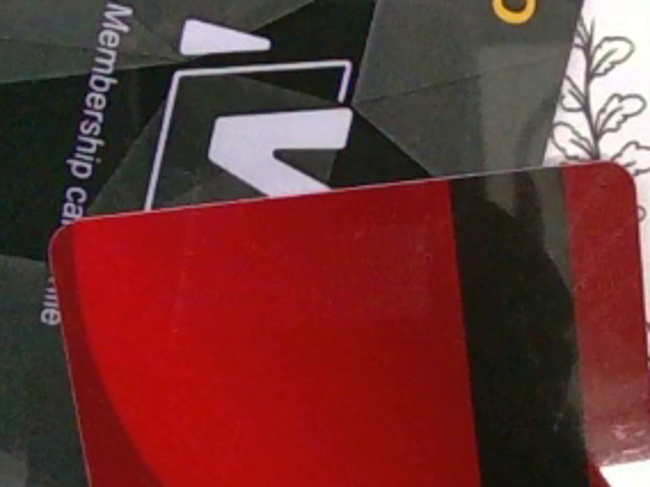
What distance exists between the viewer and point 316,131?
3.63 inches

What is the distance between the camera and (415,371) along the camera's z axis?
0.094m

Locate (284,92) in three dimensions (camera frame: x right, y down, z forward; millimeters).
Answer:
(-3, -14, 92)

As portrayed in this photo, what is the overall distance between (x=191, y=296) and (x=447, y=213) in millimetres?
24

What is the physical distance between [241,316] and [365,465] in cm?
1.8

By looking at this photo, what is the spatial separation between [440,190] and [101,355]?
0.034 metres

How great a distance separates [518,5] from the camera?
0.091m

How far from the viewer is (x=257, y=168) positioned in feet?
0.304

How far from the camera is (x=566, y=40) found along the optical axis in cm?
9.1

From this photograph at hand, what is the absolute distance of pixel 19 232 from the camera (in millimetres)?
93

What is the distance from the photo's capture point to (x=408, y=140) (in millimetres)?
92

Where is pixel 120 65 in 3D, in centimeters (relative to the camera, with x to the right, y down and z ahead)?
(-1.7, -1.6, 9.1)

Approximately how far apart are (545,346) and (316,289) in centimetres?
2.3

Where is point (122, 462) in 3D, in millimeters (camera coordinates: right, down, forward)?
(-18, 20, 95)

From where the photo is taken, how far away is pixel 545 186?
0.092m

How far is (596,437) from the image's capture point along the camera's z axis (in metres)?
0.095
